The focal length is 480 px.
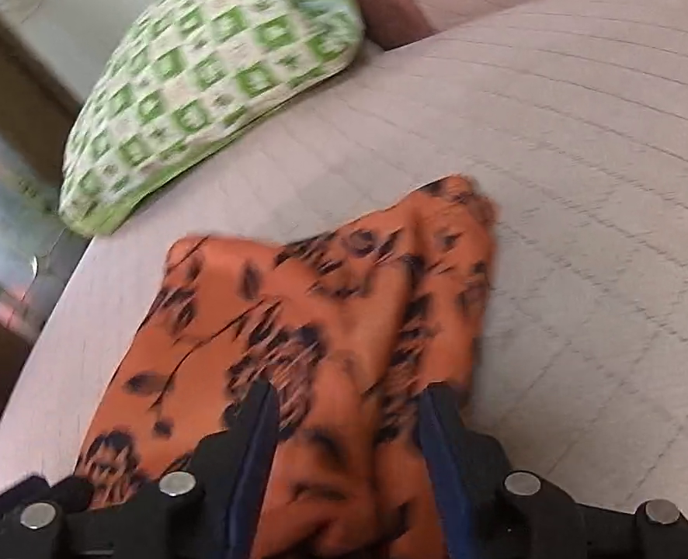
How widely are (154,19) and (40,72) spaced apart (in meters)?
0.71

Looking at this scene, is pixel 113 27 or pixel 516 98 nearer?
pixel 516 98

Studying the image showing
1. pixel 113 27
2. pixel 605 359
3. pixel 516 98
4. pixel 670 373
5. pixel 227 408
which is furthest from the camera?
pixel 113 27

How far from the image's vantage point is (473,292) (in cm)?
20.5

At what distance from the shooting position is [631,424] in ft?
0.54

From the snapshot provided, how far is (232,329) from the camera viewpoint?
0.26 metres

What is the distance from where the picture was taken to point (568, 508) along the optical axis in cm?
6.8

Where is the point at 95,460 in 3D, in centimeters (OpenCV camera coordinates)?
(-13.9, 10.3, 23.1)

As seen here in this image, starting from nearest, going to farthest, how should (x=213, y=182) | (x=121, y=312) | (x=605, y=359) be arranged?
(x=605, y=359), (x=121, y=312), (x=213, y=182)

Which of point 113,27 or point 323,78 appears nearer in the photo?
point 323,78

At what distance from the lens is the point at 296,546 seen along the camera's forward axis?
139mm

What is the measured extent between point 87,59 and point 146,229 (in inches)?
32.94

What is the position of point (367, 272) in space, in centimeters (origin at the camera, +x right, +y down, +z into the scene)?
(1.1, -0.3, 22.8)

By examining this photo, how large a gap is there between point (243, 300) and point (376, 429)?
0.452ft

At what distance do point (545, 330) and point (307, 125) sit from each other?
0.37 meters

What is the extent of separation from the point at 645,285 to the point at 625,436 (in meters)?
0.07

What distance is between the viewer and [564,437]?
0.584ft

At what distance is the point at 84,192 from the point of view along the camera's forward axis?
60.2 cm

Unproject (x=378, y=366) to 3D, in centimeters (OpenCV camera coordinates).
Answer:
(1.3, 3.3, 18.1)

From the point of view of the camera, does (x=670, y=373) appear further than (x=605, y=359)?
No

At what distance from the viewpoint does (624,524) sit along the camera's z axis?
6.8 cm

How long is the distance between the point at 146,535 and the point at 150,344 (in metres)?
0.24

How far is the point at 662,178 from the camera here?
21.9 cm
